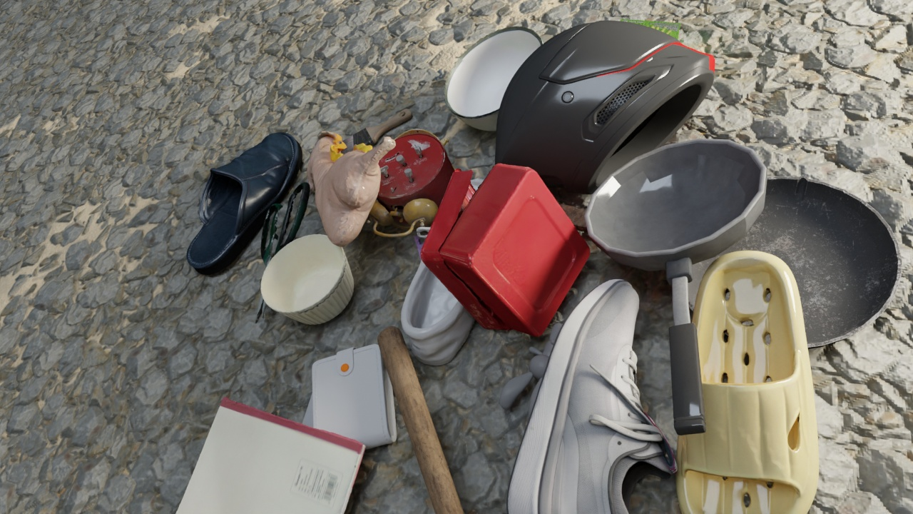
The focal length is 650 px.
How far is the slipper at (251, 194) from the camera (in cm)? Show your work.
Edge pixels: (287, 133), (188, 263)
Actual size across the line of sight ≈ 24.5 cm
Size in the image = √((287 − 188)² + (263 − 133)²) = 163 px
Depth = focal length × actual size ÷ size in the image = 650 × 24.5 ÷ 163 = 97.7 cm
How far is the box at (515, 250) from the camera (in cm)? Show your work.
Edge pixels: (542, 179), (464, 308)
Actual size across the line of sight ≈ 15.8 cm
Size in the image = √((542 − 464)² + (308 − 179)²) = 151 px
Depth = focal length × actual size ÷ size in the image = 650 × 15.8 ÷ 151 = 68.0 cm
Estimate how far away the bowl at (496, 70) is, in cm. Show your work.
Edge pixels: (521, 26), (469, 125)
Actual size across the line of sight ≈ 15.5 cm
Size in the image = √((521 − 469)² + (125 − 26)²) = 112 px
Depth = focal length × actual size ÷ size in the image = 650 × 15.5 ÷ 112 = 90.0 cm
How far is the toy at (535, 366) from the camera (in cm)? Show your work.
Edge pixels: (562, 322), (504, 410)
Actual size across the line of sight ≈ 10.9 cm
Size in the image = √((562 − 504)² + (410 − 322)²) = 105 px
Depth = focal length × actual size ÷ size in the image = 650 × 10.9 ÷ 105 = 67.5 cm
